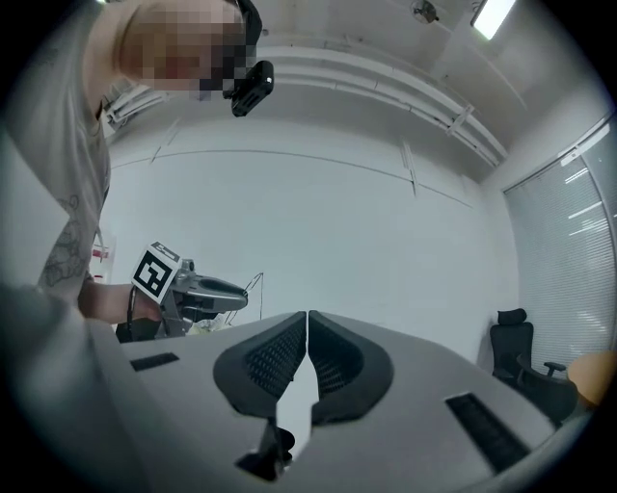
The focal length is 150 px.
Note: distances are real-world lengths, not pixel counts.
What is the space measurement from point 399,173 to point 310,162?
718 mm

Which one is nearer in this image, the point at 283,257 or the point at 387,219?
the point at 283,257

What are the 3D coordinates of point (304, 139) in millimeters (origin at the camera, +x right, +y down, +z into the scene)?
(-45, -817, 1004)

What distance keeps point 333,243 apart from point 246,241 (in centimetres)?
49.5

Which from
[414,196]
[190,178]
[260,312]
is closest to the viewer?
[260,312]

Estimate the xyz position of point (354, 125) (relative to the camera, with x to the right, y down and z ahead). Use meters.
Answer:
(0.418, -1.109, 1.126)

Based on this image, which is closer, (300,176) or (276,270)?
(276,270)

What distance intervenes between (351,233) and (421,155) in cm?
125.7

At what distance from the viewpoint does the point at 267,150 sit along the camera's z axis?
3.077 ft

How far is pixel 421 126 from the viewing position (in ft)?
4.317

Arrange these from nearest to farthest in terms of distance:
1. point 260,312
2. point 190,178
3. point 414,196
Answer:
point 260,312
point 190,178
point 414,196

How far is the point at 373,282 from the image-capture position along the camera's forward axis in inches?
31.40

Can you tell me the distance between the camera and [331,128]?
1.075 m

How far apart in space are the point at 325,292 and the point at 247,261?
0.460 m

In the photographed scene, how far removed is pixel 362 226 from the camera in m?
0.870

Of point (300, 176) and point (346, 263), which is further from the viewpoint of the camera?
point (300, 176)

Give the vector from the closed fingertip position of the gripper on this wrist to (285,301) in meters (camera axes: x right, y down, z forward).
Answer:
(-0.121, 0.260, 0.631)

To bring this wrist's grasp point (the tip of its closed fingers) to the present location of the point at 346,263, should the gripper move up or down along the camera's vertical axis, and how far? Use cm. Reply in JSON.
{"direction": "down", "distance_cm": 6.3}

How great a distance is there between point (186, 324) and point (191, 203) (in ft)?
3.096

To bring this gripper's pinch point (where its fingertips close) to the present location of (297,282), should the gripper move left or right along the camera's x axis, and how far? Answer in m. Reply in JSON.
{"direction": "left", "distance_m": 0.060}

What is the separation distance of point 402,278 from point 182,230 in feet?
4.696

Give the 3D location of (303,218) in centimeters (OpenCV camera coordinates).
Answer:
(-3.9, -14.7, 84.7)

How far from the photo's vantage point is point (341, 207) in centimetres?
88.6

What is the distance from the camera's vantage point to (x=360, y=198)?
2.997ft

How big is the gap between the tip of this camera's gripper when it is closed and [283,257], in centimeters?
69.5

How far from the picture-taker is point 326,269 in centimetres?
79.4

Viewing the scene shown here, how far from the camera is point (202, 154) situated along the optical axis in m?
0.888
